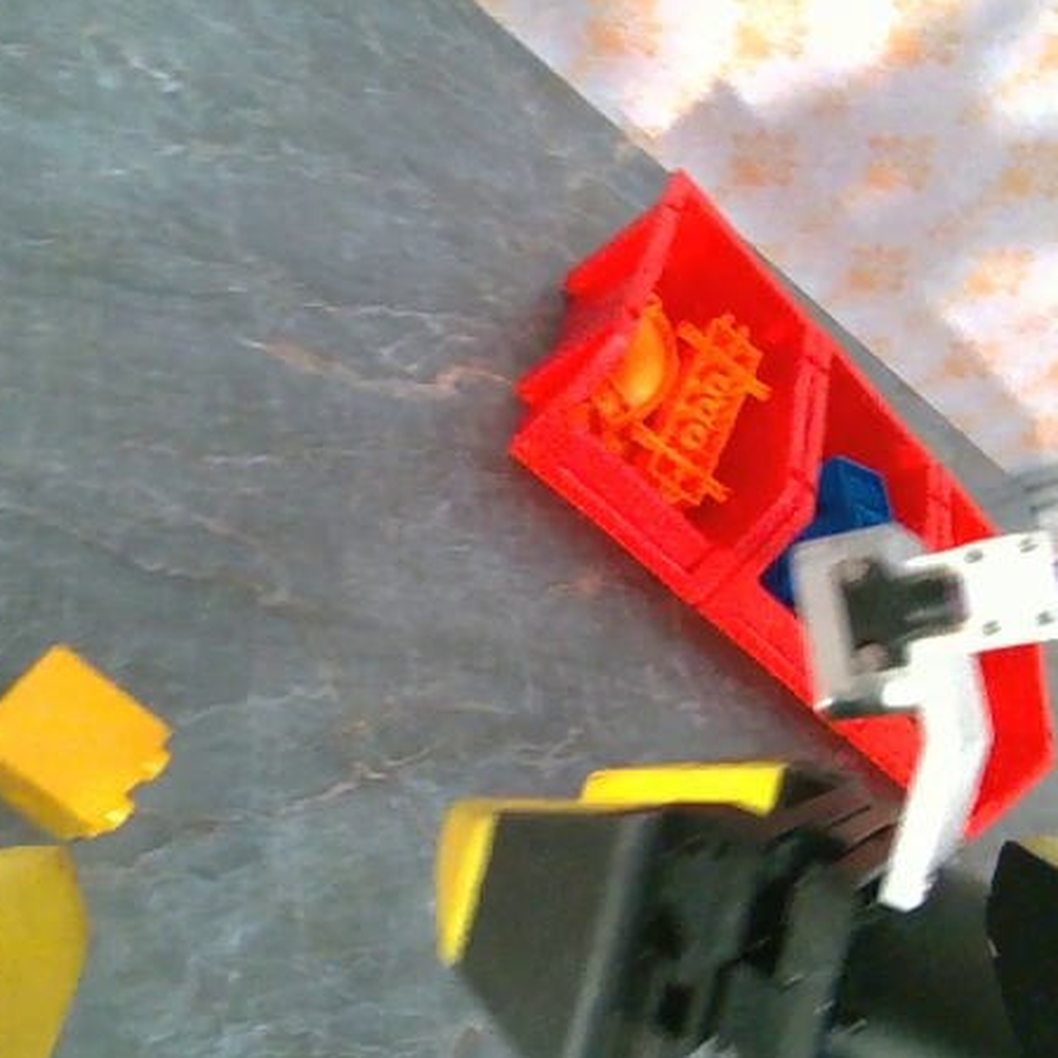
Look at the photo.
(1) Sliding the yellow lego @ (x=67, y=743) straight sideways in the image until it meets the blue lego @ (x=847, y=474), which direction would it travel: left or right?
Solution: right
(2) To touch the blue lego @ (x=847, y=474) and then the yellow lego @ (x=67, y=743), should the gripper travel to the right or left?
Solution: left
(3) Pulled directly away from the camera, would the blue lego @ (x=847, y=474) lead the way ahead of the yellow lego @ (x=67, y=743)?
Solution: yes
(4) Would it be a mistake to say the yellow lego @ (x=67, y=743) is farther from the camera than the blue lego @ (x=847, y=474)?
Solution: yes
